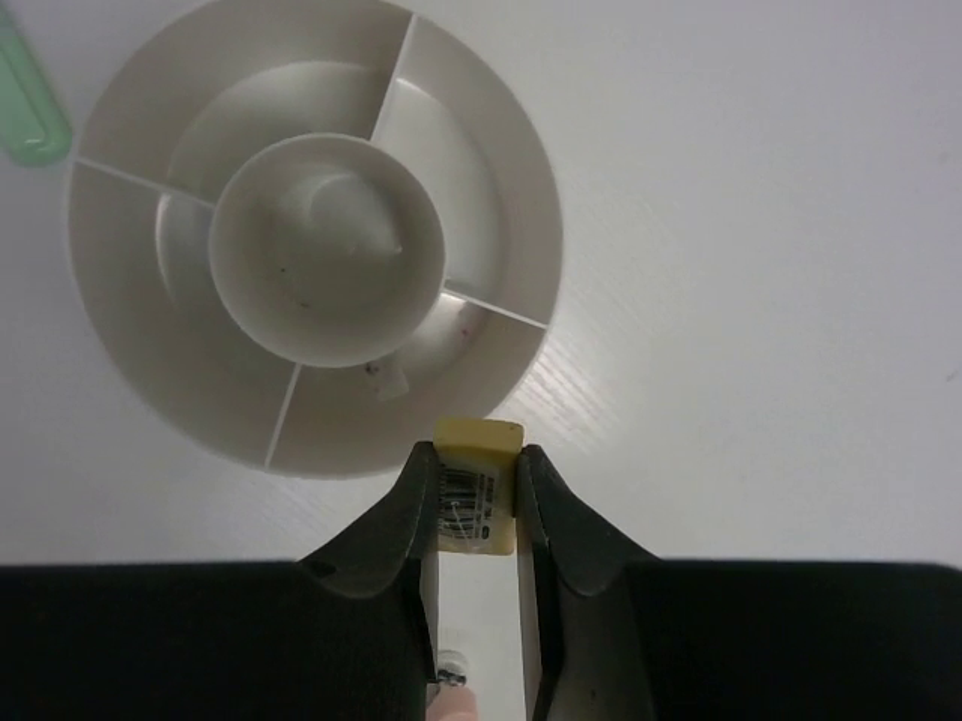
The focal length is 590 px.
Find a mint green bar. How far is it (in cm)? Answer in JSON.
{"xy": [35, 126], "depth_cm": 22.8}
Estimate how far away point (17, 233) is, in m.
0.238
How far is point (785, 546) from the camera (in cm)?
36.7
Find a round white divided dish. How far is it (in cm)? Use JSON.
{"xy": [268, 389], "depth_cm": 24.2}
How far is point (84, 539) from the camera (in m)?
0.269
